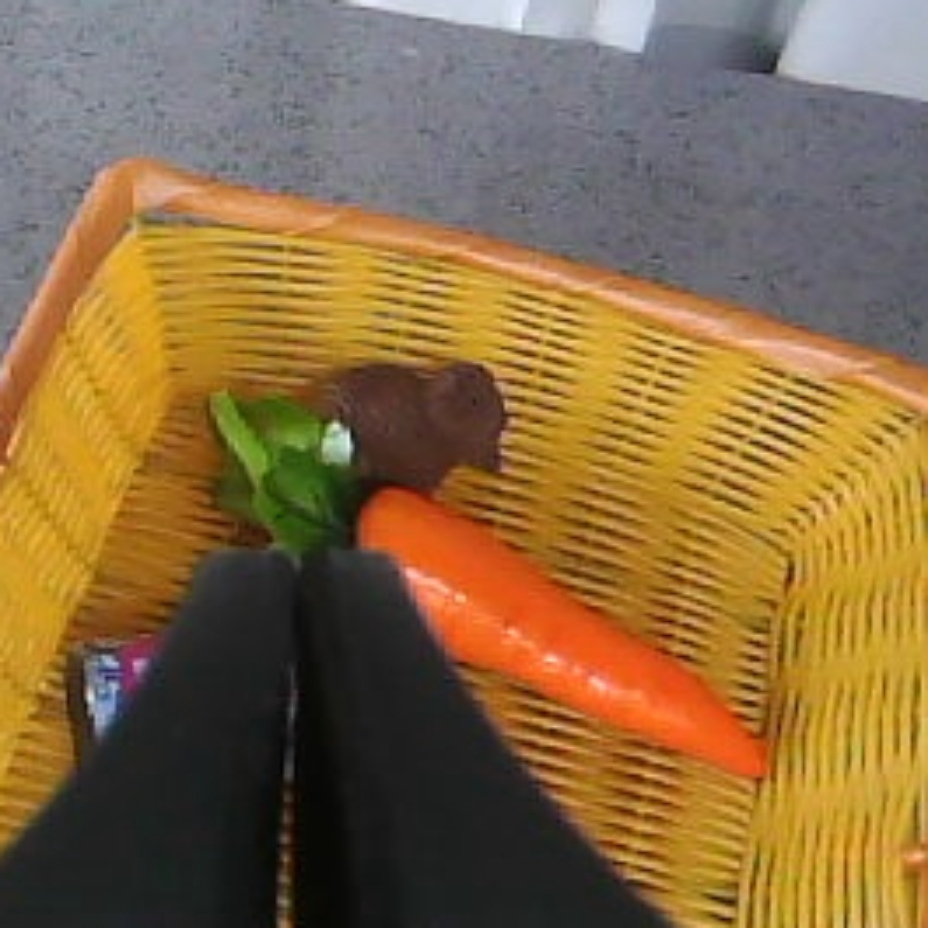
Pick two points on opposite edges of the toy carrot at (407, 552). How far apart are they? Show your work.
Actual size ≈ 17.3 cm
Edge pixels: (211, 413), (694, 756)
Apparent size = √((694 - 211)² + (756 - 413)²) = 592 px
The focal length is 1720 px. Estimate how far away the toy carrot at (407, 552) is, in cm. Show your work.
Depth = focal length × actual size / apparent size = 1720 × 17.3 / 592 = 50.3 cm
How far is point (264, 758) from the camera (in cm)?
8.5
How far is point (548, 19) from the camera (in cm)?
69.3
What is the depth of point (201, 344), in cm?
56.6
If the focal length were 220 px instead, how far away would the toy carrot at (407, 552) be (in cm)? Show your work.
Depth = focal length × actual size / apparent size = 220 × 17.3 / 592 = 6.4 cm
